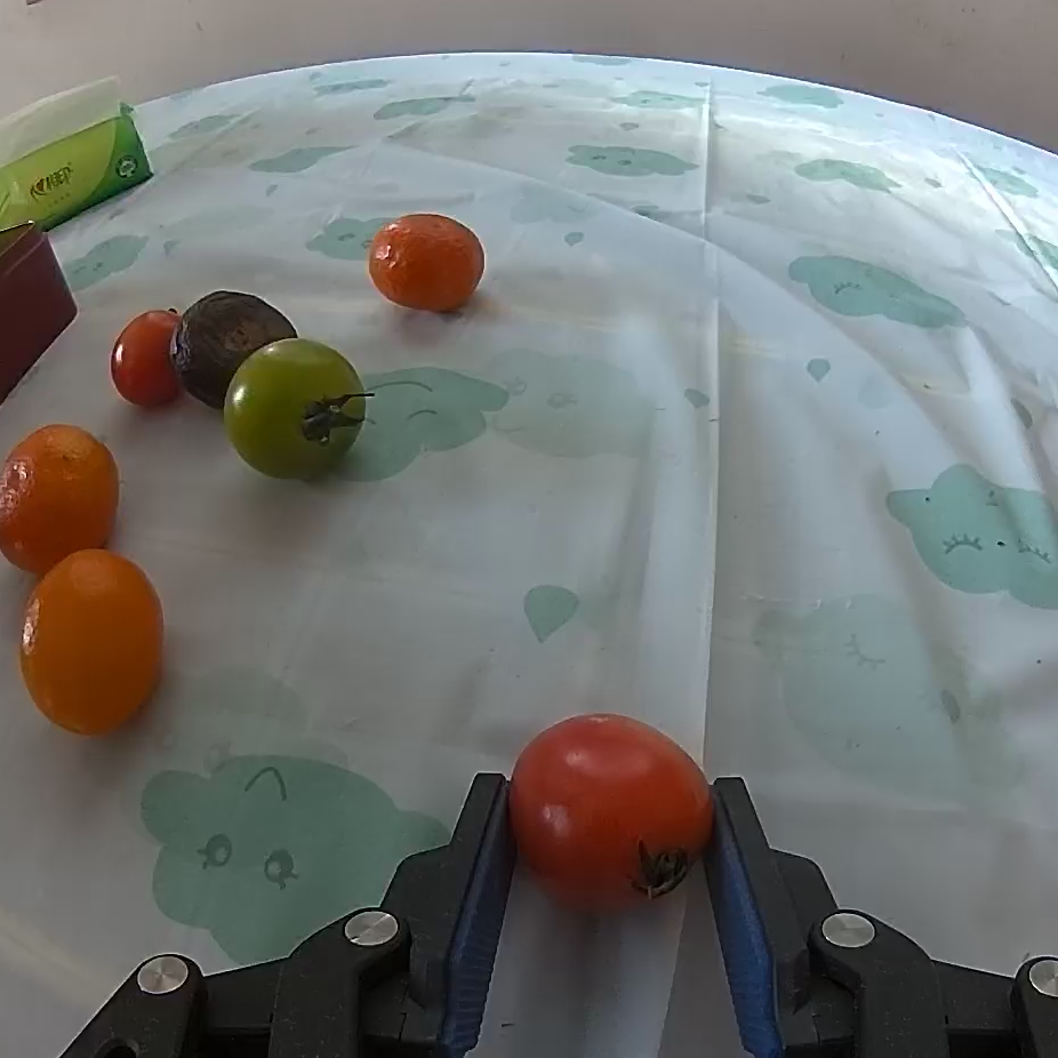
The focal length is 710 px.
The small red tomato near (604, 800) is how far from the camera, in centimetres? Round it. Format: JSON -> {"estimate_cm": 10}
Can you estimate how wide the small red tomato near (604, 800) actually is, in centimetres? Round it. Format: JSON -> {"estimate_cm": 3}
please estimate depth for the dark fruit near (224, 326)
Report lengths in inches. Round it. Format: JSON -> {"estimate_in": 7}
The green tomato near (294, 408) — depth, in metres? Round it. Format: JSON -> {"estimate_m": 0.15}
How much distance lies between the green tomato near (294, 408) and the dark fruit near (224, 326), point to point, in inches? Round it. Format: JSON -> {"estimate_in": 2}
